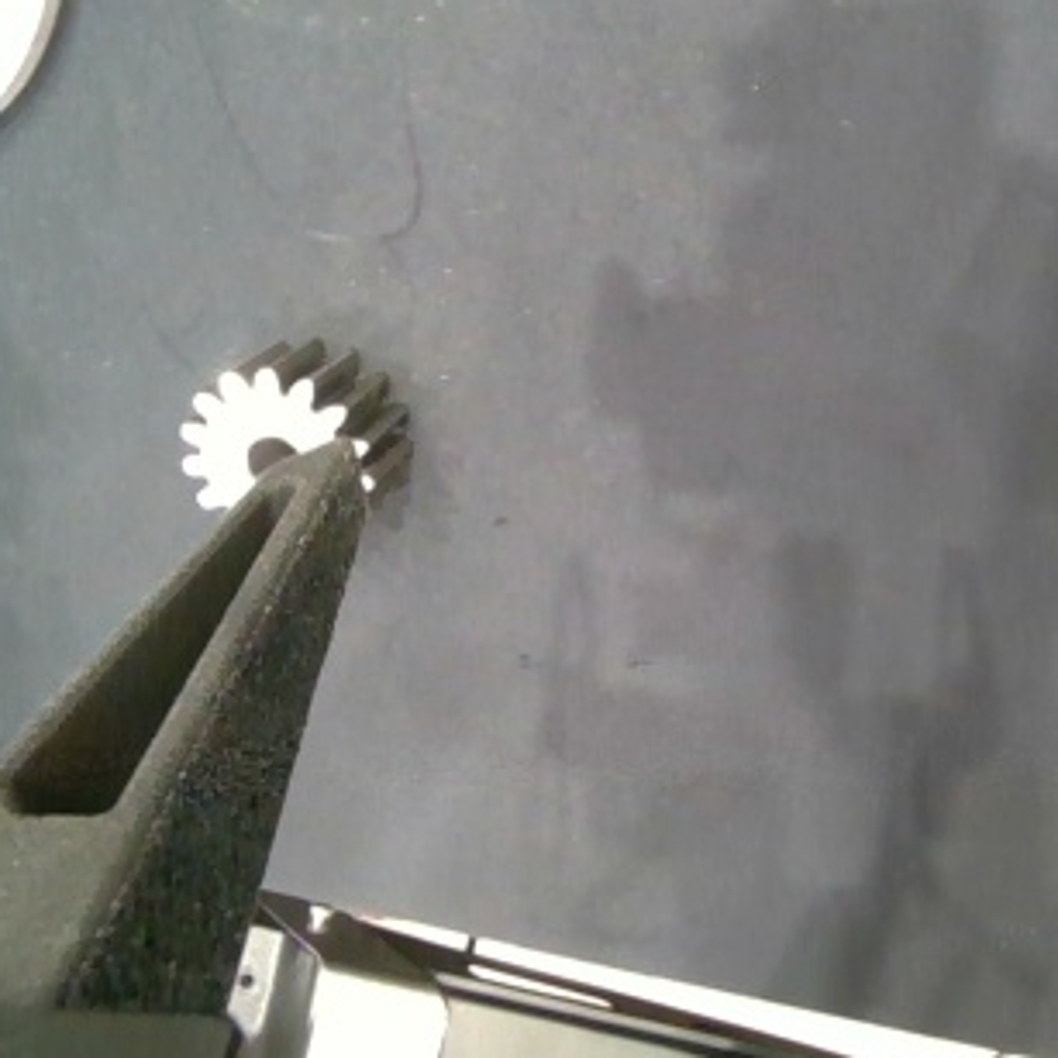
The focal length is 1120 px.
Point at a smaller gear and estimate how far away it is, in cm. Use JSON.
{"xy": [294, 401], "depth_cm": 27.5}
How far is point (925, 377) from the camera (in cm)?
28.3
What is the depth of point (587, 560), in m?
0.316
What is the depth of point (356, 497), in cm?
12.5
